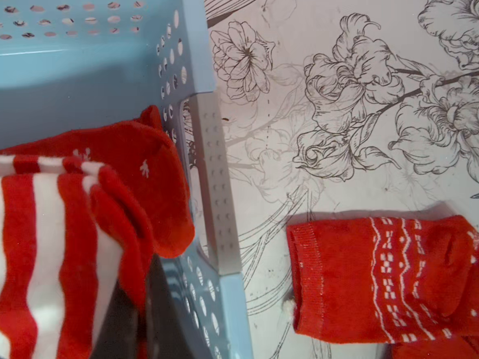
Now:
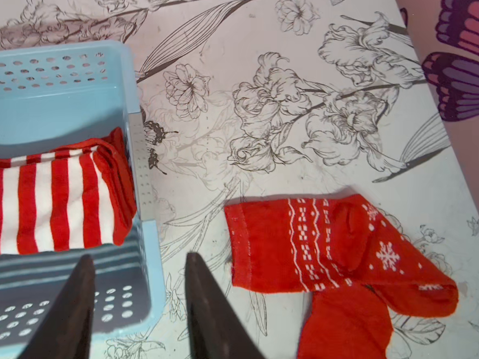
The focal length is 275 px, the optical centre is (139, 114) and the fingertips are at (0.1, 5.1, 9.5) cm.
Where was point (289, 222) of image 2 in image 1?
[372, 250]
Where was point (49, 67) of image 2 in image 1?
[53, 5]
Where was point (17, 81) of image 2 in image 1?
out of view
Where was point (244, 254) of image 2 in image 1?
[315, 294]
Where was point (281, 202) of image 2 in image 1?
[363, 223]
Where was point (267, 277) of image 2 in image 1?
[342, 324]
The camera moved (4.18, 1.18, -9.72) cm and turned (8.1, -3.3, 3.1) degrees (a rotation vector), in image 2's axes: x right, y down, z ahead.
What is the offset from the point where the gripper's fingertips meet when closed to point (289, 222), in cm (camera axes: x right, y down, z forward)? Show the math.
Match in image 1: (372, 250)
Lens distortion: small
Without the rotation = (372, 250) rotated by (-8.1, 3.3, -3.1) degrees = (432, 296)
Parallax in x = 432 - 289 = 143 px
Pixels from centre = 432 - 139 = 293 px
Depth = (focal length * move right - pixels from centre * move ahead) / parallax = (275 * 4.18 - 293 * (-9.72)) / 143 = (1149.5 - (-2847.96)) / 143 = 3997.46 / 143 = 28.0 cm
Right of the camera ≈ 15.3 cm
Down from the camera ≈ 10.2 cm
From the fingertips = (right, down, depth) - fingertips = (15.3, 10.2, 28.0) - (0.1, 5.1, 9.5) = (15.2, 5.1, 18.5) cm
Between the fingers? no
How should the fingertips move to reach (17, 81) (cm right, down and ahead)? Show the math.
Match in image 1: out of view, so can't triangulate
Depth by eye ≈ 28.0 cm
Right of the camera ≈ -12.4 cm
Down from the camera ≈ -3.1 cm
From the fingertips = (right, down, depth) - fingertips = (-12.4, -3.1, 28.0) - (0.1, 5.1, 9.5) = (-12.5, -8.2, 18.5) cm
Between the fingers? no
